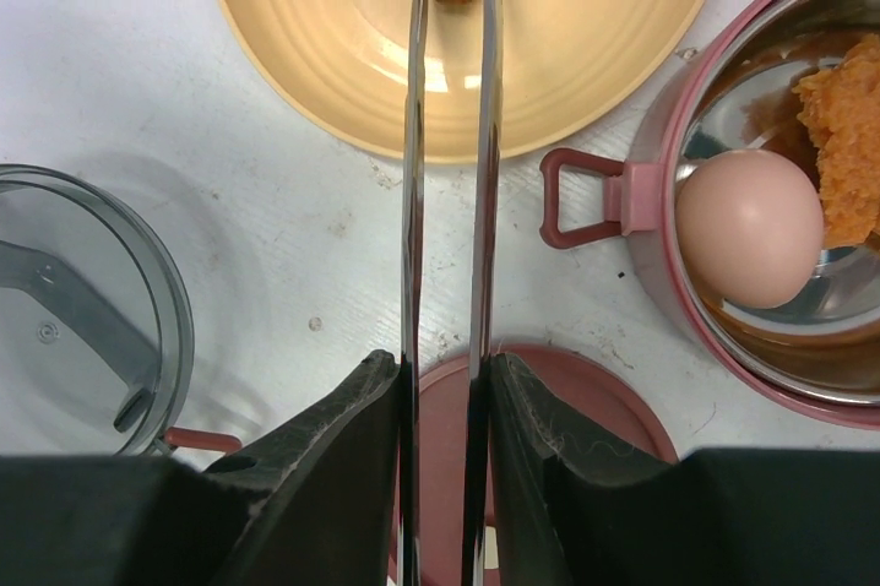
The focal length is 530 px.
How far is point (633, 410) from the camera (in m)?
0.231
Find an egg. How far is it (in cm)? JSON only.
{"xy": [750, 221], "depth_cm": 17.9}
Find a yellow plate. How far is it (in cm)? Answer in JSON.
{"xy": [325, 45], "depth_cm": 22.6}
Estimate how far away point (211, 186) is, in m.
0.251
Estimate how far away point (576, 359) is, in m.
0.230
